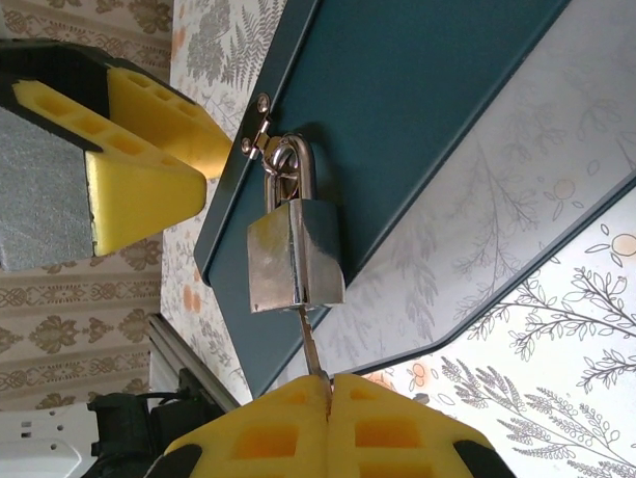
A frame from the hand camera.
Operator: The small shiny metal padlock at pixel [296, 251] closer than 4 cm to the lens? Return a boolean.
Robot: False
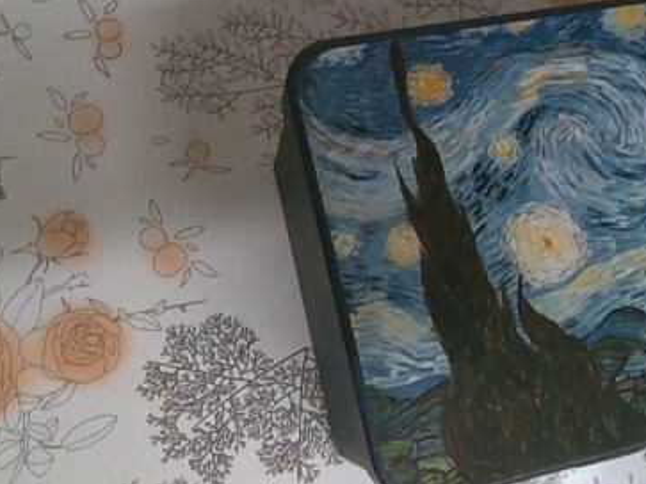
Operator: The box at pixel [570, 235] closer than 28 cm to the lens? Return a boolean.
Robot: True
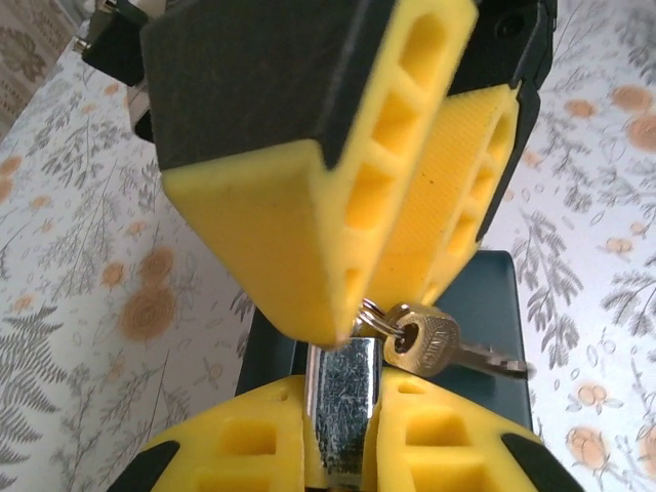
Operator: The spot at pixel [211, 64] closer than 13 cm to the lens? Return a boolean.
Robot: True
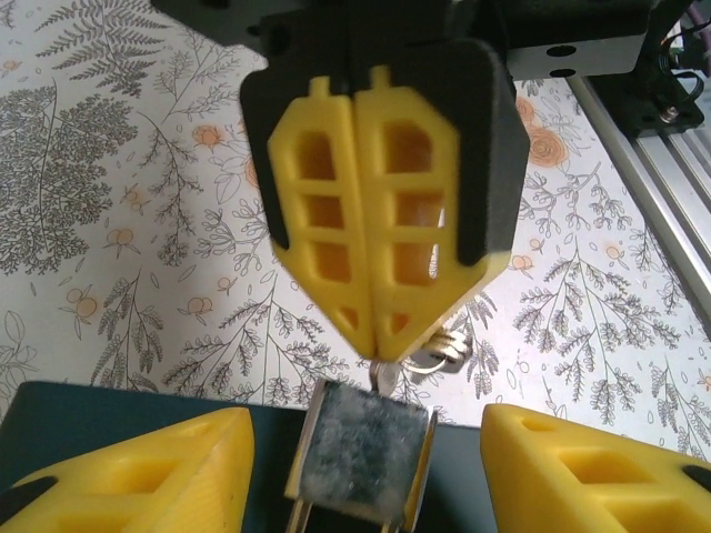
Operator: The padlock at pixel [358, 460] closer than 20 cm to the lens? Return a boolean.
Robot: True
